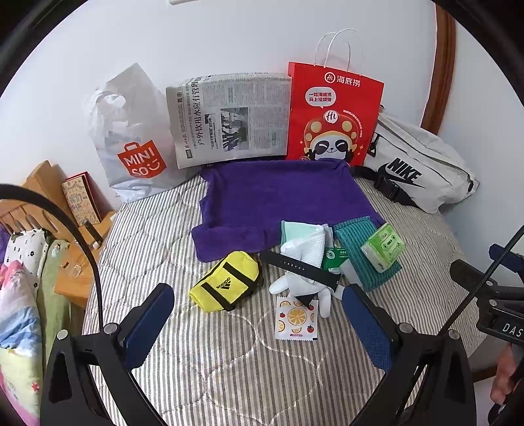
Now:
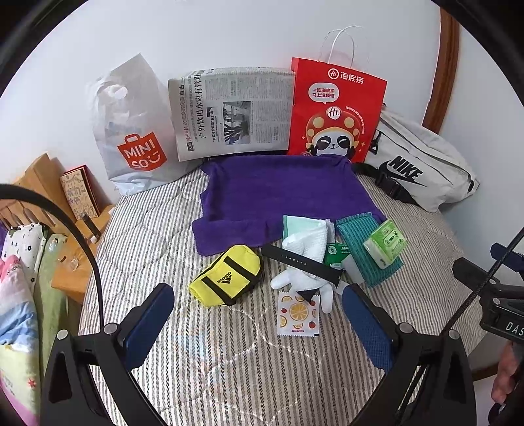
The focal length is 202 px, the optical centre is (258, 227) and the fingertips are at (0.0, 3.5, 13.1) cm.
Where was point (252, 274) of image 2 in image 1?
[251, 280]
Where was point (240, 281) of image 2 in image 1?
[239, 287]
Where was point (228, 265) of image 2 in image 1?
[227, 271]
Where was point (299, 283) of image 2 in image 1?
[297, 289]
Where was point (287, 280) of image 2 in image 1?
[286, 285]
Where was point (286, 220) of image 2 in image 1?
[284, 225]
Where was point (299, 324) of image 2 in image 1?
[297, 328]
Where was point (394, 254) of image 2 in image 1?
[392, 258]
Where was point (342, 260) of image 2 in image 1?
[341, 264]
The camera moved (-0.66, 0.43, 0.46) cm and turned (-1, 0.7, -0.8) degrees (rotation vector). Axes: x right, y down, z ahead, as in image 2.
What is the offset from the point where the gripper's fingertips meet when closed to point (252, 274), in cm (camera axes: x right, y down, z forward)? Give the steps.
Match in image 1: (251, 280)
Lens distortion: small
Corrected for the turn = (251, 280) rotated by (1, -0.7, 0.8) degrees = (248, 276)
Parallax in x = 248 − 252 = -4 px, too small to triangulate
Depth ≈ 28.0 cm
Right of the camera ≈ -0.8 cm
Down from the camera ≈ 6.7 cm
Offset = (right, down, depth) − fingertips = (-0.8, 6.7, 28.0) − (0.0, 3.5, 13.1) = (-0.8, 3.2, 14.9) cm
Is that point where the fingertips would close? no
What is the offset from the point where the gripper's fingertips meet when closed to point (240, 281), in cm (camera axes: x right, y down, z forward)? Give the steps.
Match in image 1: (239, 287)
Lens distortion: small
Corrected for the turn = (239, 287) rotated by (1, -0.7, 0.8) degrees = (236, 283)
Parallax in x = 236 − 240 = -4 px, too small to triangulate
Depth ≈ 27.7 cm
Right of the camera ≈ -2.6 cm
Down from the camera ≈ 7.7 cm
Offset = (right, down, depth) − fingertips = (-2.6, 7.7, 27.7) − (0.0, 3.5, 13.1) = (-2.6, 4.2, 14.6) cm
Is that point where the fingertips would close? no
